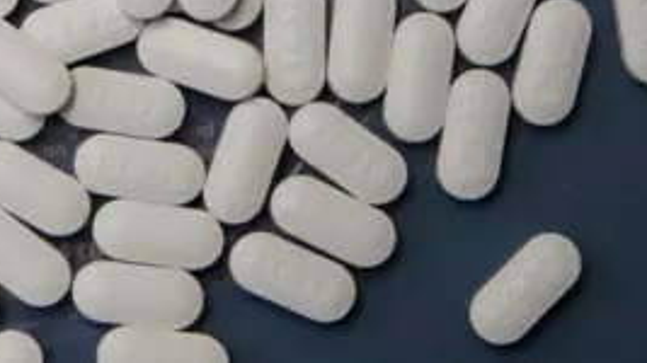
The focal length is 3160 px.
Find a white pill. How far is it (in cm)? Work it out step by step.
Position in the image: (473, 136)
Edges: (464, 199), (483, 71)
Size in pixels = √((483 - 464)² + (199 - 71)²) = 129 px
True size ≈ 1.5 cm
Distance from the camera = focal length × true size / size in pixels = 3160 × 1.5 / 129 = 36.7 cm
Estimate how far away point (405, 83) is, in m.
0.36
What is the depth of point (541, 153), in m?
0.36
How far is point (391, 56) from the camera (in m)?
0.36
